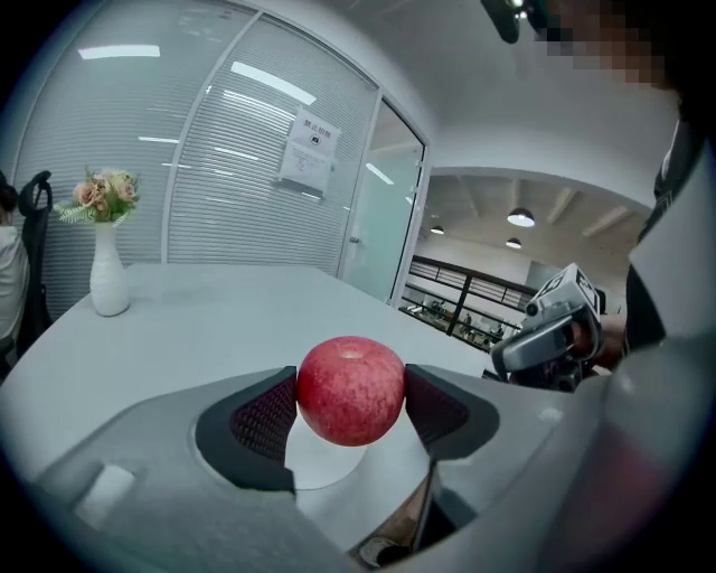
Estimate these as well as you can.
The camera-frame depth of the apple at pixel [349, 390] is 7.1 cm.
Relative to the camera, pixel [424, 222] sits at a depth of 577.3 cm.
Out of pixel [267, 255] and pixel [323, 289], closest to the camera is pixel [323, 289].
